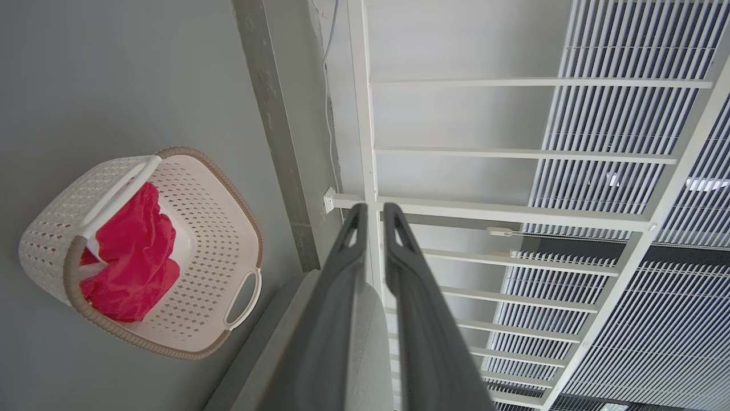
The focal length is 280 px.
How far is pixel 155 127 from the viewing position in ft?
1.493

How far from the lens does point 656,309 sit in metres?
0.958

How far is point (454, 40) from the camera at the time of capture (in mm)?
866

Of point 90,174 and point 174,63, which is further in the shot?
point 174,63

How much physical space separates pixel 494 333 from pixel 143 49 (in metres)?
1.407

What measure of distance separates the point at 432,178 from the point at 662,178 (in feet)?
2.191

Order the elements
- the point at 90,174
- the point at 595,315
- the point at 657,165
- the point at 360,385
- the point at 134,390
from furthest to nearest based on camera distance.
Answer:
the point at 595,315
the point at 657,165
the point at 360,385
the point at 134,390
the point at 90,174

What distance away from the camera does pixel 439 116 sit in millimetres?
999

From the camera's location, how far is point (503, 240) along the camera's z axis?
1.099 meters

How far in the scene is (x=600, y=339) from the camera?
3.562ft

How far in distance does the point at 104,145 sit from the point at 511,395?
171.6 centimetres

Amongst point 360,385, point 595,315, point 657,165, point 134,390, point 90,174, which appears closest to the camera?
point 90,174

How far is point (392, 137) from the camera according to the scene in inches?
42.58

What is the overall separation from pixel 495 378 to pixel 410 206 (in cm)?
96.4

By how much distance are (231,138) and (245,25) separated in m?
0.255

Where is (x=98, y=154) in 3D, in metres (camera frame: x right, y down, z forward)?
(-0.372, -0.058, 0.376)

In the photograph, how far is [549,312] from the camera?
1.048 m

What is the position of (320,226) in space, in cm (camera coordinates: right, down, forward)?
(-15.3, 10.7, 97.3)

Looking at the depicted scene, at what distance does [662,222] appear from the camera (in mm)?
735

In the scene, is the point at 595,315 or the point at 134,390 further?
the point at 595,315

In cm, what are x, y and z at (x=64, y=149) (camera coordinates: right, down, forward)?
(-38.2, -5.9, 33.6)

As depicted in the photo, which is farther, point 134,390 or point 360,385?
point 360,385

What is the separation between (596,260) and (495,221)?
36.7 cm
